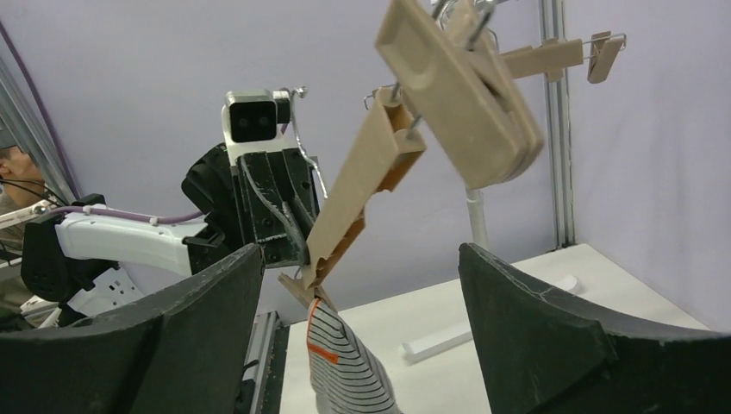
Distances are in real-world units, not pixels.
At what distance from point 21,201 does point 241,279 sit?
83.8 centimetres

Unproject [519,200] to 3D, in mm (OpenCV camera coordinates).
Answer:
(362, -18, 865)

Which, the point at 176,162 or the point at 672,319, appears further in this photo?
the point at 176,162

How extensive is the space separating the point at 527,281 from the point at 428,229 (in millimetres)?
779

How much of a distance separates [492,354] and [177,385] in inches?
3.35

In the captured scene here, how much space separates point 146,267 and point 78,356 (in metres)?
0.923

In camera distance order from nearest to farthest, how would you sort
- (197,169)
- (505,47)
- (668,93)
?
1. (197,169)
2. (668,93)
3. (505,47)

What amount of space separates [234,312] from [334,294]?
81.9 centimetres

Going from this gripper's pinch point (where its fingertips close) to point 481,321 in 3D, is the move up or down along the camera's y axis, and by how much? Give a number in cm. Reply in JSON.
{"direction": "down", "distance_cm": 2.0}

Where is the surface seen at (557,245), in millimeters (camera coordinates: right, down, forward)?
(474, 91, 907)

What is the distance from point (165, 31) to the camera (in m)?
0.679

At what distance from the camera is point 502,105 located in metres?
0.089

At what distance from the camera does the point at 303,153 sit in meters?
0.337

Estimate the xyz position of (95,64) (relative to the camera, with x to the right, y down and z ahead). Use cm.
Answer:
(-50.1, -26.9, 68.9)

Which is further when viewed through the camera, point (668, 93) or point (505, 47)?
point (505, 47)

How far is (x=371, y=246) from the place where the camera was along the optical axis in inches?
34.43

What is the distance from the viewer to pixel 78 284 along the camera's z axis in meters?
0.471

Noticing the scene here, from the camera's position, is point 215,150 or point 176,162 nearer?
point 215,150

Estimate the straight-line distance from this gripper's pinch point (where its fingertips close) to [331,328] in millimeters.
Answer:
145

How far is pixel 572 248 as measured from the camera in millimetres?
833

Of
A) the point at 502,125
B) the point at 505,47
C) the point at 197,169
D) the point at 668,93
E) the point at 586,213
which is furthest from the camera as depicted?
the point at 586,213

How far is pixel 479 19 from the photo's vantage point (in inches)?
3.77

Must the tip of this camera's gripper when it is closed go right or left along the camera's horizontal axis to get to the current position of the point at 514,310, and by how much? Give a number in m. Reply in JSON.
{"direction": "right", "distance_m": 0.040}

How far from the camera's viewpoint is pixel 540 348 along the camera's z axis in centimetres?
8.1

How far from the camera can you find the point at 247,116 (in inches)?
12.87

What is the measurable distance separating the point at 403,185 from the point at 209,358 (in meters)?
0.747

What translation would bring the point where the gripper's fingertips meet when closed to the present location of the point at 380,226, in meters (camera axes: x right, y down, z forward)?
(0.040, 0.025, 0.709)
